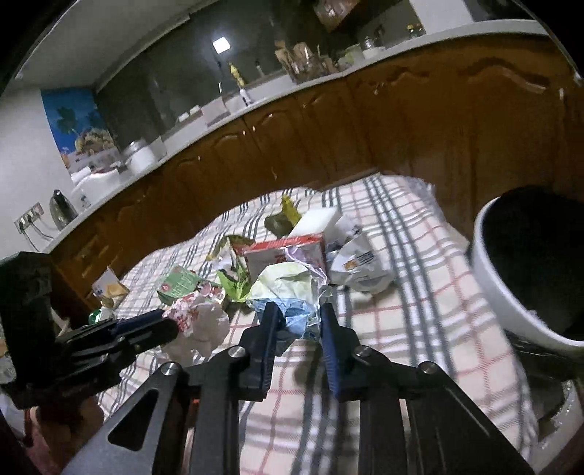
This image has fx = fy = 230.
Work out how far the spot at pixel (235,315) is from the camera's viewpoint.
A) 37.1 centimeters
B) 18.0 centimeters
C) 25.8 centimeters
C) 25.8 centimeters
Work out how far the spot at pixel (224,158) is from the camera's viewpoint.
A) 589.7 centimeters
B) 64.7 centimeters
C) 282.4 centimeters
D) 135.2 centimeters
D) 135.2 centimeters
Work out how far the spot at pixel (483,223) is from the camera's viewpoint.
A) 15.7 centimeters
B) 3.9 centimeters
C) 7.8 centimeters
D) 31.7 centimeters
A) 15.7 centimeters
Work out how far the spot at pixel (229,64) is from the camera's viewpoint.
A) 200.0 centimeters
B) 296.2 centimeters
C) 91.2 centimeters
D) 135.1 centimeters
D) 135.1 centimeters
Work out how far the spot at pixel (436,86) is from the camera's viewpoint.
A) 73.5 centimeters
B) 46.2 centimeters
B) 46.2 centimeters
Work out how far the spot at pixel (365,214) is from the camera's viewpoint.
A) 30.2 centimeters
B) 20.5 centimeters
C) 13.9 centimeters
A) 30.2 centimeters
